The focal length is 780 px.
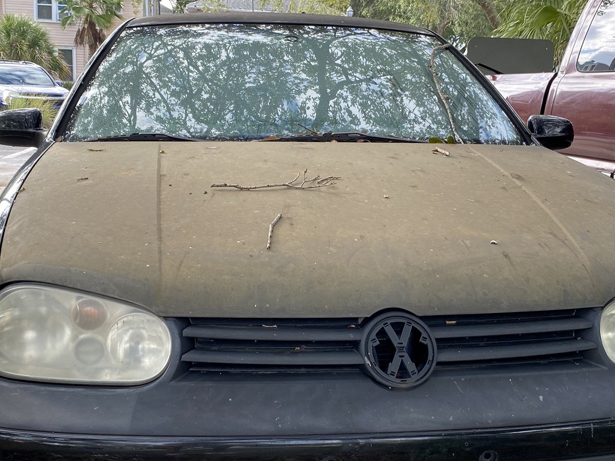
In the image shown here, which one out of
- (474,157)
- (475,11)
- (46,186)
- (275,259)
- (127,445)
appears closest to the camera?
(127,445)

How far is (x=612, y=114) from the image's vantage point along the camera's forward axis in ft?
14.5

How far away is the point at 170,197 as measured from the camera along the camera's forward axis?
2000 mm

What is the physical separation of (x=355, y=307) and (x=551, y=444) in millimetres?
473

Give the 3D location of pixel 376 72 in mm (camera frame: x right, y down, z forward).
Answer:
(256, -587, 2948)

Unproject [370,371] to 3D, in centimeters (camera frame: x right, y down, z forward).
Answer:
(13, 28, 155)

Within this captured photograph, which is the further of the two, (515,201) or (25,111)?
(25,111)

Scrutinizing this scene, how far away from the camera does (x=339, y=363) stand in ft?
5.13

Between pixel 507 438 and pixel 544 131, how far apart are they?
6.48 feet

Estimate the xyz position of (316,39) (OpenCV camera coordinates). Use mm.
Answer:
(35, -737, 3073)

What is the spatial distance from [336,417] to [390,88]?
1.69 metres

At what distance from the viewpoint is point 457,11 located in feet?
74.3

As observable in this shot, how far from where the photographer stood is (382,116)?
2.77 metres

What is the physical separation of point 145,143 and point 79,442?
4.09 feet

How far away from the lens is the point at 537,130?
10.6 feet

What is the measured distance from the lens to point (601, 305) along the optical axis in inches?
67.9

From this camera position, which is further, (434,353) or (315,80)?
(315,80)

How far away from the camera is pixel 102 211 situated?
1.90 m

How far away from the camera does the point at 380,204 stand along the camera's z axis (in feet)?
6.52

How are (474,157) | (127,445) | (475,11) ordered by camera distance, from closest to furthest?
(127,445) < (474,157) < (475,11)

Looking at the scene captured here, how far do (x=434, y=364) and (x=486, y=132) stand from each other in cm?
148

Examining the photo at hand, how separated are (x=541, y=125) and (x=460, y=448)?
2.05m
